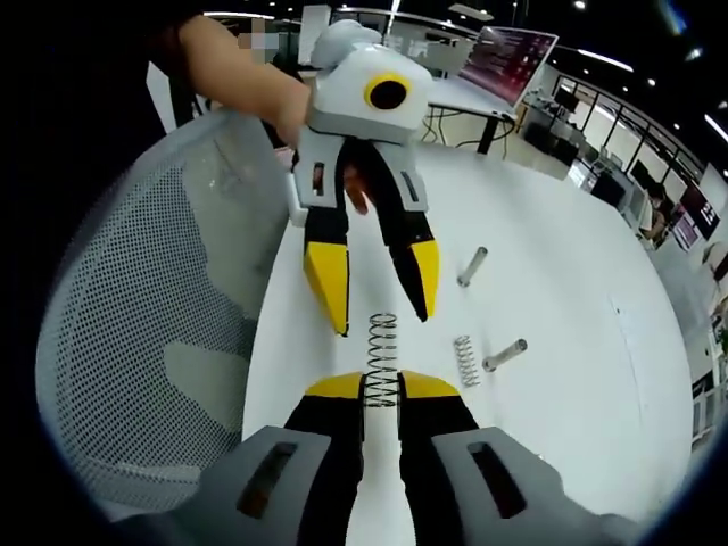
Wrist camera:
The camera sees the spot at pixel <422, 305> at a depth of 5.7 inches.
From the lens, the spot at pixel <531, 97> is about 132.8 inches away.
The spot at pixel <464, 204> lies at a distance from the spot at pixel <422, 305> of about 12.1 inches.
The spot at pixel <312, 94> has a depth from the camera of 4.6 inches.
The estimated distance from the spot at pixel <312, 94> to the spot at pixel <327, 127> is 1.0 inches.
